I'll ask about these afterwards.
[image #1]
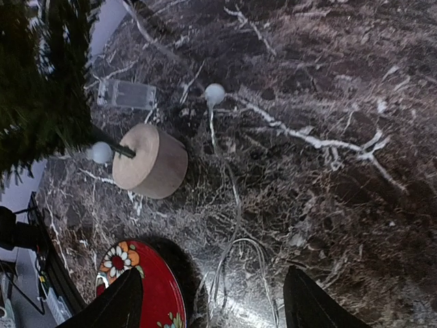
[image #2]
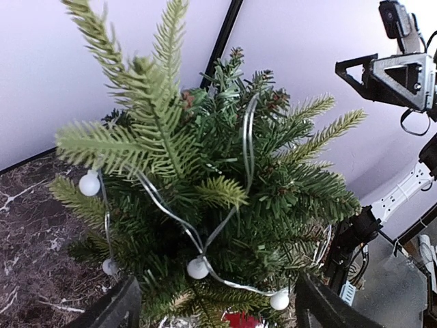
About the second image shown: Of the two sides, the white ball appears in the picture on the left.
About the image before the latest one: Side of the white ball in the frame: left.
